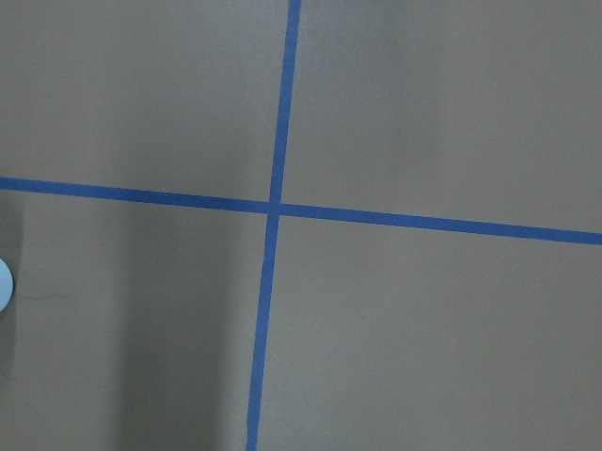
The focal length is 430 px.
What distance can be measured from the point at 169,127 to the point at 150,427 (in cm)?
25.1

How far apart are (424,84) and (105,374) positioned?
363mm

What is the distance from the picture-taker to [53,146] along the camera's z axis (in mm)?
361

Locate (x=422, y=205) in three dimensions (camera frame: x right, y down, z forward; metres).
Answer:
(0.103, -0.016, 0.369)

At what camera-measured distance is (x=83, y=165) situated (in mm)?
361

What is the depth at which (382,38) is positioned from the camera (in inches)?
14.52

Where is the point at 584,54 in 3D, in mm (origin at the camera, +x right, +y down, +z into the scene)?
(245, -147, 373)

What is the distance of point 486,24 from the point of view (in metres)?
0.371

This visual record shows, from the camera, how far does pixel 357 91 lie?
1.208 feet

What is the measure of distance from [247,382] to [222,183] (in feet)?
0.553

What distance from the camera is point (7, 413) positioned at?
35.8cm

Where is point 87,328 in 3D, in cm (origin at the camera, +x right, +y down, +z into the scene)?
(-17.8, 8.7, 36.0)

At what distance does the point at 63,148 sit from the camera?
36.1 centimetres

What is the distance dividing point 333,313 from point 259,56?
0.226 meters

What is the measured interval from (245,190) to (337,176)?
0.078 metres

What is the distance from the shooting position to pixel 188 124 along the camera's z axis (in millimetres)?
364

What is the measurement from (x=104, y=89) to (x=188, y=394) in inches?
10.40

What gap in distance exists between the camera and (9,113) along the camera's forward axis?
0.360 m
